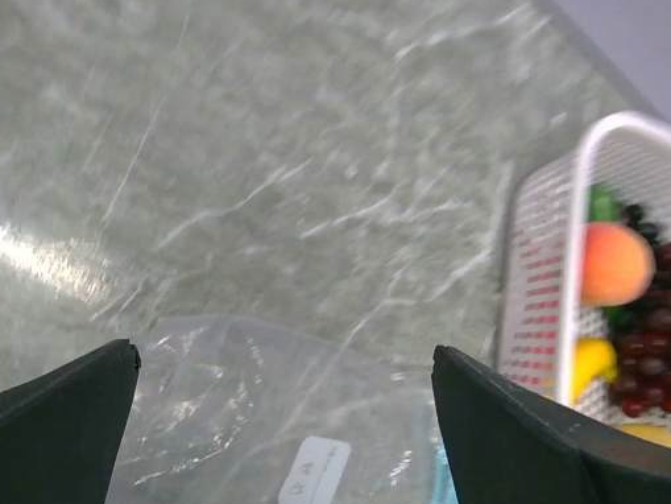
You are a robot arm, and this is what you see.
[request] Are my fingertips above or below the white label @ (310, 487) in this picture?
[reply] above
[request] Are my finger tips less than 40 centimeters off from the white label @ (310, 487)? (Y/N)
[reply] Y
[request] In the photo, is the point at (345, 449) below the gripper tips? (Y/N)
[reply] Y
